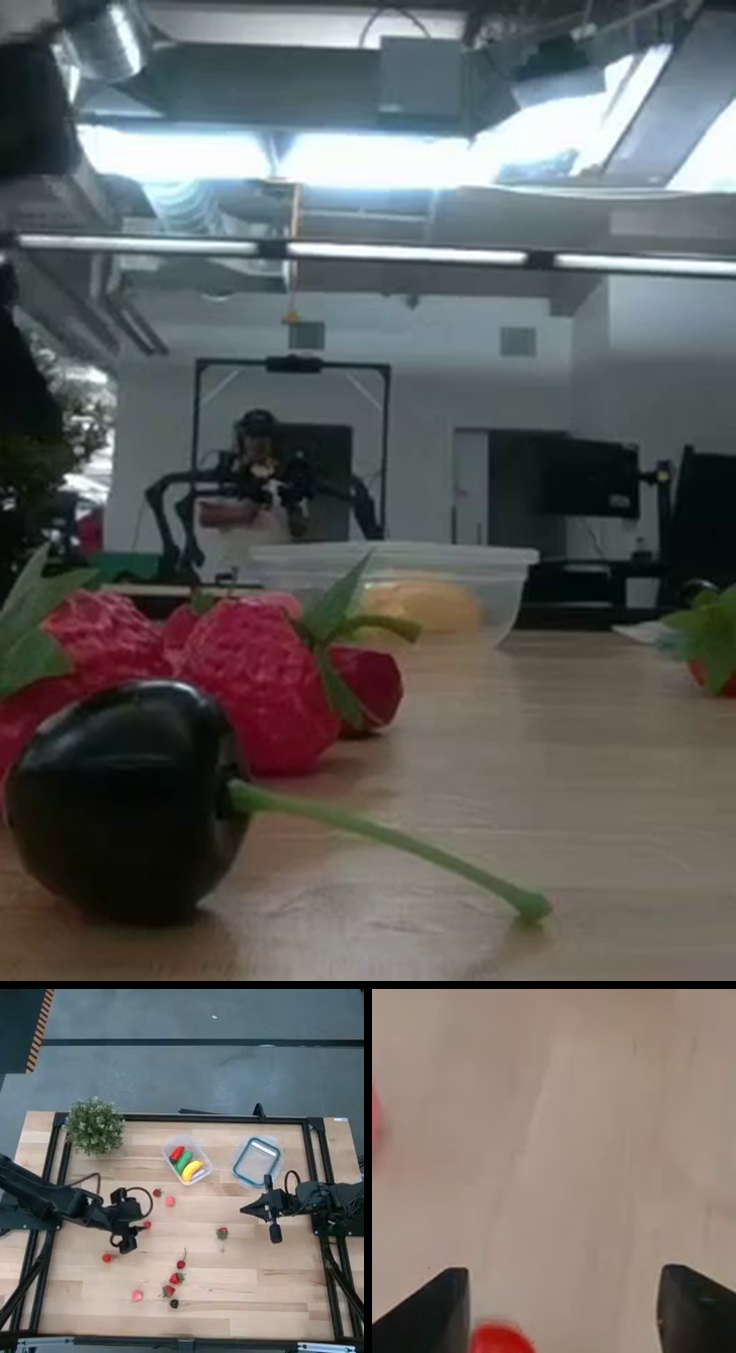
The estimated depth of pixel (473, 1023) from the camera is 26.1 cm.
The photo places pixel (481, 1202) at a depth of 22.5 cm.
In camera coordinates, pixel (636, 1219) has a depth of 22.9 cm.
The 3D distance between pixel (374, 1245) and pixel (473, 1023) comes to 10.7 cm.
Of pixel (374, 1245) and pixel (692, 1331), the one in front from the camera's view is pixel (692, 1331).
